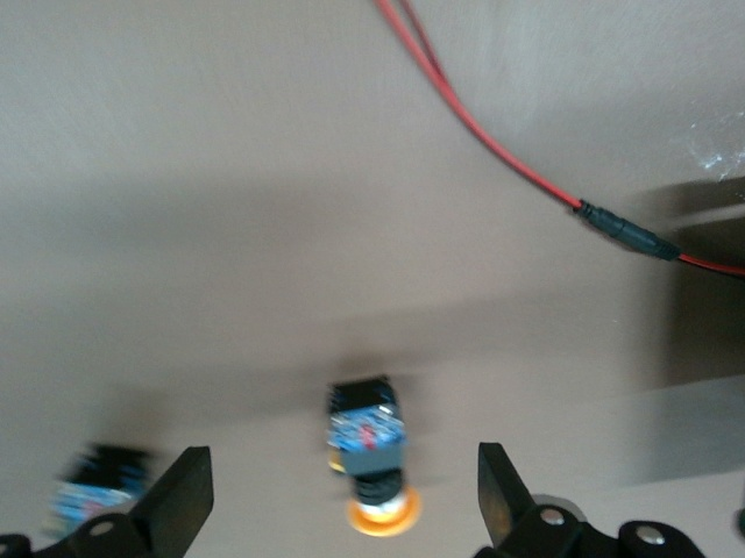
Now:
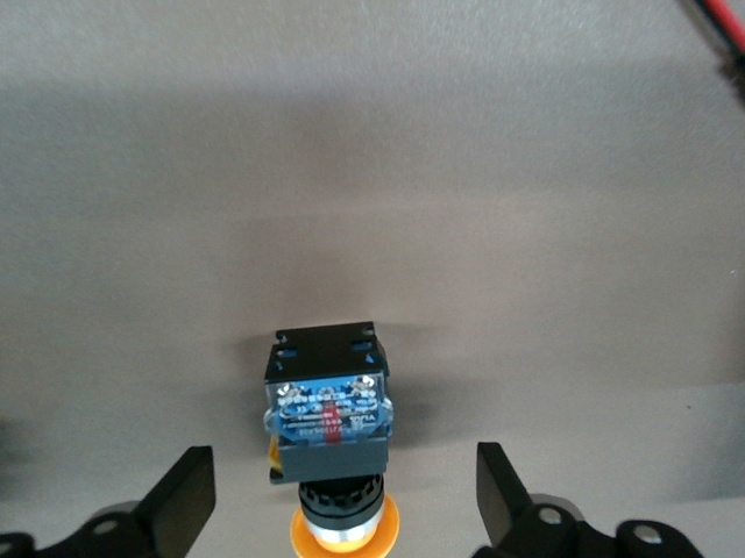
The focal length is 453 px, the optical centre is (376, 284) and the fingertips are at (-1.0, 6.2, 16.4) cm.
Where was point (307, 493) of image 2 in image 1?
[356, 483]
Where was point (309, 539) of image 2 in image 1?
[358, 515]
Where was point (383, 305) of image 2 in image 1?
[393, 363]
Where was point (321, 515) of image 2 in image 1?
[365, 496]
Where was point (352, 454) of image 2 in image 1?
[381, 455]
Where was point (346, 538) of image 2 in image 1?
[382, 511]
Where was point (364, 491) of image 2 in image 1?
[391, 479]
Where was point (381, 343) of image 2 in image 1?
[393, 387]
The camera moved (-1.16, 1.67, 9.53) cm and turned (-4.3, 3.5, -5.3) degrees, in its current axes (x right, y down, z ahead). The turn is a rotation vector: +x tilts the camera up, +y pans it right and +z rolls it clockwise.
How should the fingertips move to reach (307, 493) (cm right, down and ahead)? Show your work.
In image 1: (356, 483)
Lens distortion: small
Without the rotation = (356, 483) rotated by (4.3, -3.5, 5.3) degrees = (313, 441)
Shift in y = 441 − 493 = -52 px
Pixels from centre = 441 − 284 = 157 px
Depth = (focal length × move down − pixels from centre × move ahead) ÷ shift = (453 × 1.67 − 157 × 9.53) ÷ (-52) = (756.51 − 1496.21) ÷ (-52) = -739.7 ÷ (-52) = 14.2 cm
Right of the camera = (x − centre x) × depth ÷ focal length = (307 − 376) × 14.2 ÷ 453 = -2.2 cm
Down from the camera = (y − centre y) × depth ÷ focal length = (493 − 284) × 14.2 ÷ 453 = 6.6 cm
Offset = (right, down, depth) − fingertips = (-2.2, 6.6, 14.2) − (-1.0, 6.2, 16.4) = (-1.2, 0.4, -2.2) cm
Would the fingertips close on that exact spot? yes
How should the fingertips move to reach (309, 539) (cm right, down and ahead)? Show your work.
In image 1: (358, 515)
Lens distortion: small
Without the rotation = (358, 515) rotated by (4.3, -3.5, 5.3) degrees = (312, 471)
Shift in y = 471 − 539 = -68 px
Pixels from centre = 471 − 284 = 187 px
Depth = (focal length × move down − pixels from centre × move ahead) ÷ shift = (453 × 1.67 − 187 × 9.53) ÷ (-68) = (756.51 − 1782.11) ÷ (-68) = -1025.6 ÷ (-68) = 15.1 cm
Right of the camera ≈ -2.2 cm
Down from the camera ≈ 8.7 cm
Offset = (right, down, depth) − fingertips = (-2.2, 8.7, 15.1) − (-1.0, 6.2, 16.4) = (-1.2, 2.5, -1.3) cm
Would the fingertips close on that exact spot? no
